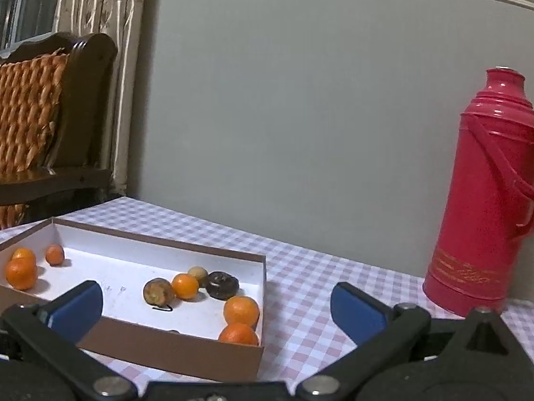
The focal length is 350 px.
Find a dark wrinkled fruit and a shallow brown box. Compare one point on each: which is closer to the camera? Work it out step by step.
Dark wrinkled fruit: at (222, 286), depth ~ 42.9 cm
Shallow brown box: at (177, 340), depth ~ 28.0 cm
Depths: 28.0 < 42.9
Answer: shallow brown box
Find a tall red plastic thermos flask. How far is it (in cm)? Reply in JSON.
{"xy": [496, 205], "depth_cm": 37.7}
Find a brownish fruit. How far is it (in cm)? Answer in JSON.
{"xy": [55, 254], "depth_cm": 44.2}
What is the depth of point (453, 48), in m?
0.49
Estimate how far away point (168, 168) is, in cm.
84.4
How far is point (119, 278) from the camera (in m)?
0.45
